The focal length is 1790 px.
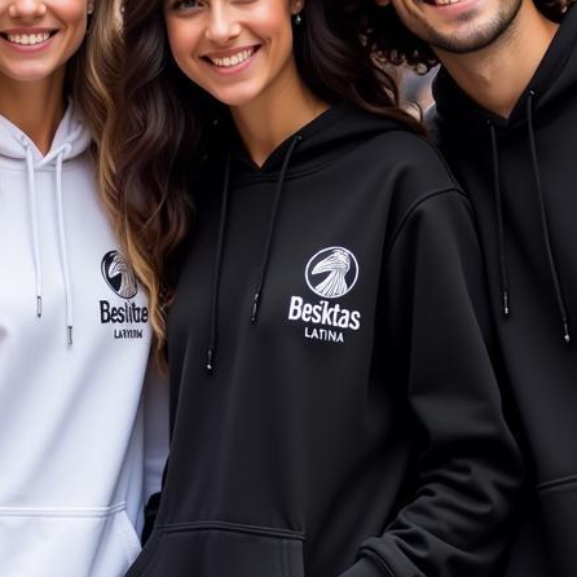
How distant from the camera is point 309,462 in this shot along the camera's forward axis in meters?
2.68

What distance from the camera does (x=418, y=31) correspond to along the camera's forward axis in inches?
112

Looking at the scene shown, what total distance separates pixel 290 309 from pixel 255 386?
0.13 metres

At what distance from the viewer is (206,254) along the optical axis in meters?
2.95

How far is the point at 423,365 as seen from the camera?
8.78 feet

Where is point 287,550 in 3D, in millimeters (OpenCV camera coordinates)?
(-1, 388, 2661)

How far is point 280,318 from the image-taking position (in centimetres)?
275

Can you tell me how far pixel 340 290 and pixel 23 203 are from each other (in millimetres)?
606

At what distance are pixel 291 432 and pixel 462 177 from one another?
508 millimetres

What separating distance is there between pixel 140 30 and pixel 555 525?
1.11 m

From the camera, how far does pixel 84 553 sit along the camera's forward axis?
283 centimetres

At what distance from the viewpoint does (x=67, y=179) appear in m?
3.07

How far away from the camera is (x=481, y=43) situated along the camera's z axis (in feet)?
9.13

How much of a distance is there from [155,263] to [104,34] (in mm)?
438

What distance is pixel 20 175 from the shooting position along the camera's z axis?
3.02m

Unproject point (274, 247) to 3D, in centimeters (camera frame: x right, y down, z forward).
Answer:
(-2, -6, 283)

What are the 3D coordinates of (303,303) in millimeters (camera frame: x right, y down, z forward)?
(22, 23, 2748)

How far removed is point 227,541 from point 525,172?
0.72 meters
